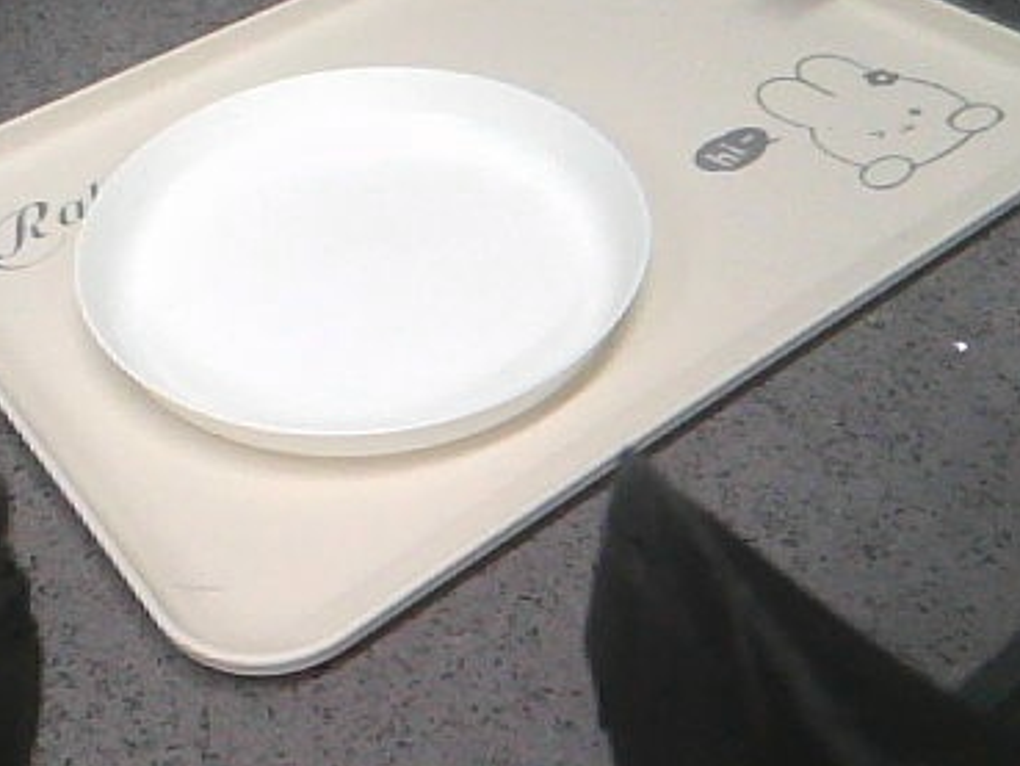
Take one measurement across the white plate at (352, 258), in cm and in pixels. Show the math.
Physical size ≈ 18.0 cm
Edge pixels: (78, 259), (645, 259)
Size in pixels = 645 − 78 = 567 px
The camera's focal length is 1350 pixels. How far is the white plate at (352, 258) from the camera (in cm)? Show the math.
Depth = focal length × physical size ÷ size in pixels = 1350 × 18.0 ÷ 567 = 42.9 cm
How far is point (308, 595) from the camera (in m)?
0.353
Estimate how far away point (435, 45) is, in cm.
55.2
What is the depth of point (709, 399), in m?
0.384
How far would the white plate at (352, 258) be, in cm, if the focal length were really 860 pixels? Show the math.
Depth = focal length × physical size ÷ size in pixels = 860 × 18.0 ÷ 567 = 27.3 cm
